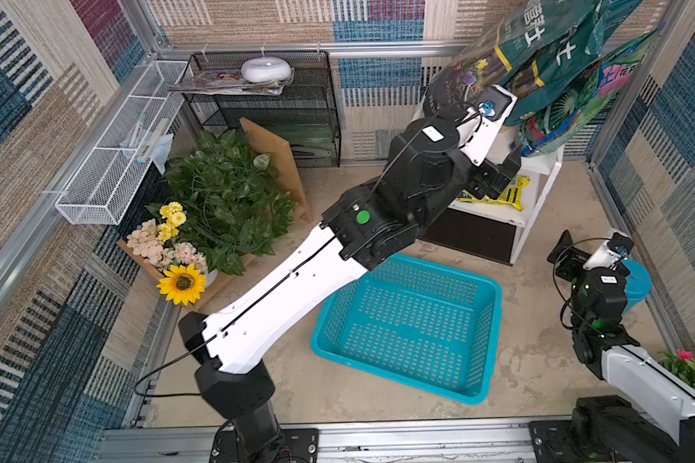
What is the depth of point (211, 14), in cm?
89.4
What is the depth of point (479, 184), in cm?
51.5
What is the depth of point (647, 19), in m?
0.927
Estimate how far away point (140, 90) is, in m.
0.855
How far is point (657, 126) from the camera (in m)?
0.980
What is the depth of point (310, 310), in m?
0.441
